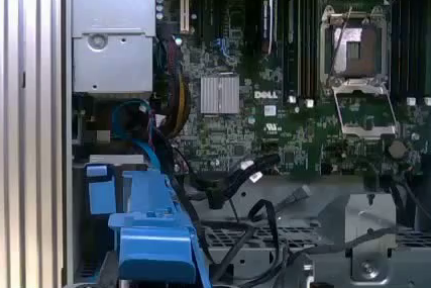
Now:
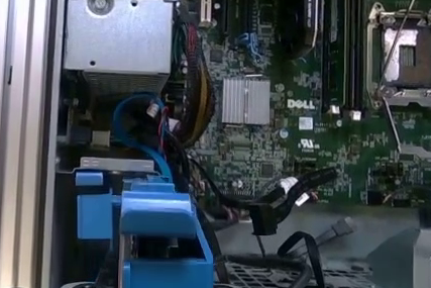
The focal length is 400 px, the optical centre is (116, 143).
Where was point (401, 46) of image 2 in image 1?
[348, 43]
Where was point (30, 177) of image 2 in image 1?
[46, 164]
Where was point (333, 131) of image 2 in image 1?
[293, 116]
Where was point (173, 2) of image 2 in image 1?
[152, 37]
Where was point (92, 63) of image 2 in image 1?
[94, 86]
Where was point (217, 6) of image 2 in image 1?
[194, 16]
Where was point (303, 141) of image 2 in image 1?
[268, 125]
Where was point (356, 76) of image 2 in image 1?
[310, 70]
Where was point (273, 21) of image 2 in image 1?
[242, 25]
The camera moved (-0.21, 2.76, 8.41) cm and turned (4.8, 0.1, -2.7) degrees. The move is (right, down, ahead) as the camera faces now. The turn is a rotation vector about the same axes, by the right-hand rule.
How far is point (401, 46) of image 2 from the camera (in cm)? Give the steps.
Match in image 1: (348, 43)
Lens distortion: small
Corrected for the turn = (348, 43) rotated by (-4.8, -0.1, 2.7) degrees = (347, 89)
Disparity in x = 347 - 401 = -54 px
Pixels from centre = 347 - 116 = 231 px
Depth = (focal length * move right - pixels from centre * move ahead) / disparity = (400 * (-0.21) - 231 * 8.41) / (-54) = (-84 - 1942.71) / (-54) = -2026.71 / (-54) = 37.5 cm
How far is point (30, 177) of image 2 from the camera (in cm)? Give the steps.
Match in image 1: (46, 164)
Lens distortion: small
Corrected for the turn = (46, 164) rotated by (-4.8, -0.1, 2.7) degrees = (43, 194)
Disparity in y = 194 - 177 = 17 px
Pixels from centre = 194 - 143 = 51 px
Depth = (focal length * move down - pixels from centre * move ahead) / disparity = (400 * 2.76 - 51 * 8.41) / 17 = (1104 - 428.91) / 17 = 675.09 / 17 = 39.7 cm
